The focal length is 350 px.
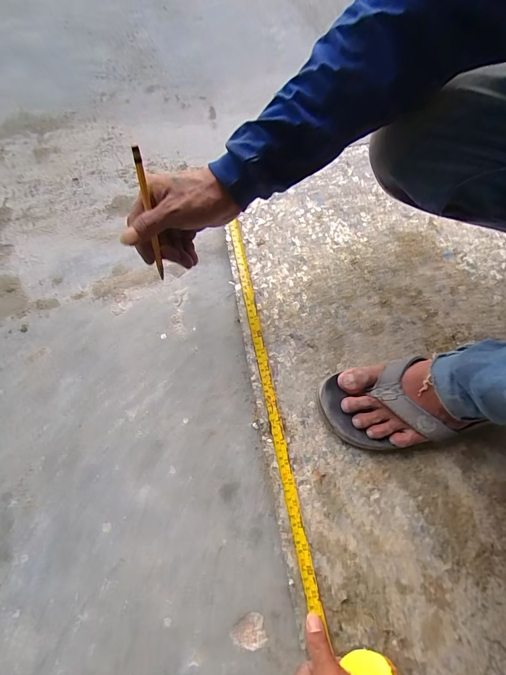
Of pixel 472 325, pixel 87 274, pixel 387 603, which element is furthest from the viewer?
pixel 87 274

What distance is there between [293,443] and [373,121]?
0.374 meters

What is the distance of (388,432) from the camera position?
1.438 ft

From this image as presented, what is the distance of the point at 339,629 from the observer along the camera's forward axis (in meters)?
0.406

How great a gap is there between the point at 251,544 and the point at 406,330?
0.362 metres

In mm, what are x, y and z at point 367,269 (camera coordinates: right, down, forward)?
(176, -105, 535)

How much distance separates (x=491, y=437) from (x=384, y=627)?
0.269 m

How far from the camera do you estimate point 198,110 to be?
64.9 cm

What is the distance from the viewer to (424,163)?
0.342 metres

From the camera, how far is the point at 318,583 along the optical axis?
0.416 meters

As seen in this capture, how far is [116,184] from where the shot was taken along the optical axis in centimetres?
60.7

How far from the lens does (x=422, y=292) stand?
20.60 inches

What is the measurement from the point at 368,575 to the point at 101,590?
1.088 feet

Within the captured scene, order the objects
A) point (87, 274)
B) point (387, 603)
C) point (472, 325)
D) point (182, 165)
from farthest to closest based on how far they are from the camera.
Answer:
point (182, 165)
point (87, 274)
point (472, 325)
point (387, 603)

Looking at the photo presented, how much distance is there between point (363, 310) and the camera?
1.696 feet

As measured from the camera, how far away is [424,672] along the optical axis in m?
0.392

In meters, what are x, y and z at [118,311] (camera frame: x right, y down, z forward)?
(-0.210, -0.041, 0.540)

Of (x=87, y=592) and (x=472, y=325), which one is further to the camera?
(x=472, y=325)

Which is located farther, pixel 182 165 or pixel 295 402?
pixel 182 165

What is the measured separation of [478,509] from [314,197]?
50.3cm

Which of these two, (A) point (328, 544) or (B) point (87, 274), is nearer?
(A) point (328, 544)

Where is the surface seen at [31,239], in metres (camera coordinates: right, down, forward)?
(-0.365, -0.161, 0.572)

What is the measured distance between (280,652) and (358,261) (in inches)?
20.62
